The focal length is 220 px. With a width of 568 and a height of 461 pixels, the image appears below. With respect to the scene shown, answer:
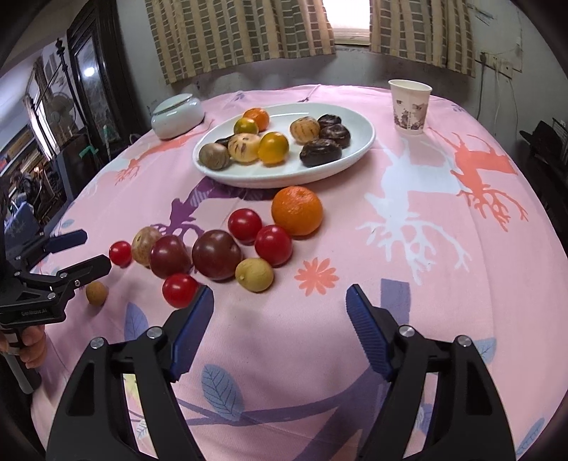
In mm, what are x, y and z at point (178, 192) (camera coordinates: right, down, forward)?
(-140, -54, 272)

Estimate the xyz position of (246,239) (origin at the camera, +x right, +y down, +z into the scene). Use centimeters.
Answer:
(-2.9, 0.7, 18.5)

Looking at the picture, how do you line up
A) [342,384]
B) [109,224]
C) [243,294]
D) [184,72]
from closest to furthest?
[342,384] < [243,294] < [109,224] < [184,72]

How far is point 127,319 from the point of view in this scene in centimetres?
15.7

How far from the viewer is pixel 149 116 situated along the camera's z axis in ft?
3.895

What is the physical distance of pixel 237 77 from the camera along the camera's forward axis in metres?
0.897

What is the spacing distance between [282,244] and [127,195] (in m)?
0.305

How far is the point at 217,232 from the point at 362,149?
16.6 cm

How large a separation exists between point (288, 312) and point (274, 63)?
1.083m

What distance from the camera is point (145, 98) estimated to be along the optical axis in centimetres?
108.0

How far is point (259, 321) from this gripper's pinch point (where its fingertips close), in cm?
3.6

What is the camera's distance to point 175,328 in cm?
7.7

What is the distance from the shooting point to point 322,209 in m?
0.181

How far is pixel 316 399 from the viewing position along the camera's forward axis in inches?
4.09

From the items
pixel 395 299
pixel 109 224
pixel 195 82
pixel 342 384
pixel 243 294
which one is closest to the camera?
pixel 342 384

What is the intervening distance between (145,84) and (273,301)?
1.606 m

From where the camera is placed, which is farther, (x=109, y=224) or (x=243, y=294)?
(x=109, y=224)

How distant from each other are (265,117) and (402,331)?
352mm

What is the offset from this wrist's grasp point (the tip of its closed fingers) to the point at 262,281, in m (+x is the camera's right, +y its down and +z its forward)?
(-0.014, -0.002, 0.021)

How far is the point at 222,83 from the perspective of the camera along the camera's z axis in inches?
36.92

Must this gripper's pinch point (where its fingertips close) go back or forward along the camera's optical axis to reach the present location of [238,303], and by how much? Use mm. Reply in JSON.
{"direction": "forward", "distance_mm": 28}

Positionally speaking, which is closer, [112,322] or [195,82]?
[112,322]

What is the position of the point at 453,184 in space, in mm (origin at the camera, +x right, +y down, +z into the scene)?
(200, -55, 191)

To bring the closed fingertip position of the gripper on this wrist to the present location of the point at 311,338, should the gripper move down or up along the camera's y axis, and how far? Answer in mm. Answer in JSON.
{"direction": "down", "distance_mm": 34}

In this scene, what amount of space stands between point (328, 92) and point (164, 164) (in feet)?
1.335

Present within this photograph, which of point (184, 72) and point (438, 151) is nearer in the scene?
point (438, 151)

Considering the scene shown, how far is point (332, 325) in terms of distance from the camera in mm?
135
